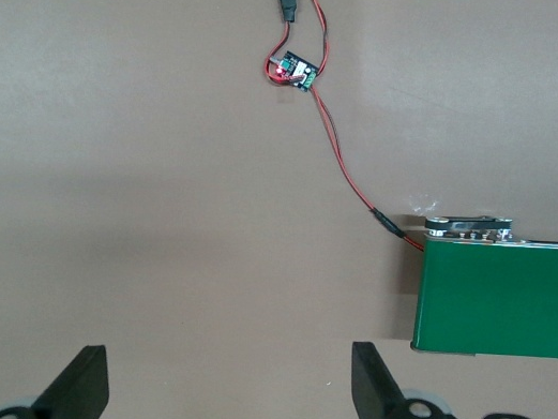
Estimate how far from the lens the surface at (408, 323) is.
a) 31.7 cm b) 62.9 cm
b)
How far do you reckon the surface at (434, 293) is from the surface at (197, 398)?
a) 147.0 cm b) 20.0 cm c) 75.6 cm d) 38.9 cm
d)
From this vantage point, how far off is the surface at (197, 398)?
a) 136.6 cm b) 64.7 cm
b)
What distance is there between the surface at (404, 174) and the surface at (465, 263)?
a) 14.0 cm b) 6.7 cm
a)
